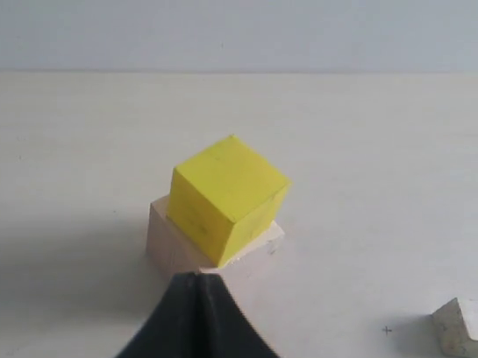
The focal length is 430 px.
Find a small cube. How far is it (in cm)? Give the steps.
Location: (460, 326)
Edges: (454, 298), (454, 356)
Size in pixels = 356 - 298 = 58 px
Actual size ≈ 5.1 cm
Distance from the camera = focal length · actual size / size in pixels = 430 · 5.1 / 58 = 37.8 cm
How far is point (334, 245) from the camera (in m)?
0.447
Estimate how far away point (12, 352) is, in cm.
33.6
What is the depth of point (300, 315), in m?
0.392
